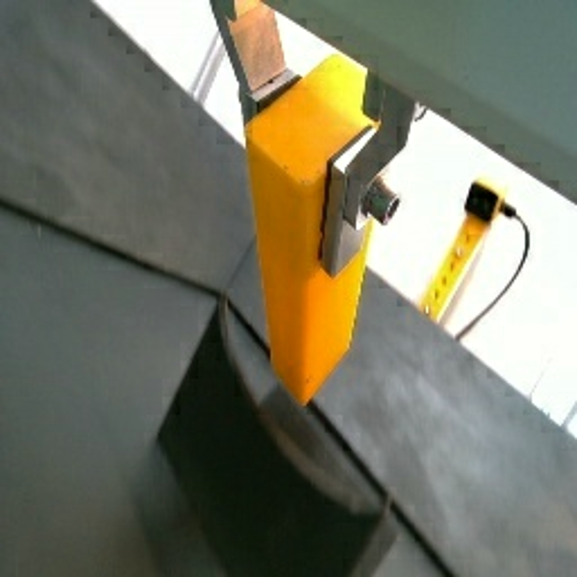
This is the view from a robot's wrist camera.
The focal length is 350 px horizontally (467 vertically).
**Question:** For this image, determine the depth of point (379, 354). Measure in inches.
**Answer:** 17.6 in

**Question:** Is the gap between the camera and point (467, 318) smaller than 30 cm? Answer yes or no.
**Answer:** no

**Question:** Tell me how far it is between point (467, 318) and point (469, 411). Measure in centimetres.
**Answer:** 18.7 cm

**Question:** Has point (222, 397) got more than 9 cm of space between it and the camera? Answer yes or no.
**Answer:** yes

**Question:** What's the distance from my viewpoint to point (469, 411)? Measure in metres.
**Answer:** 0.402 m

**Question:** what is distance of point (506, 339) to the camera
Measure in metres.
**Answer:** 0.518 m

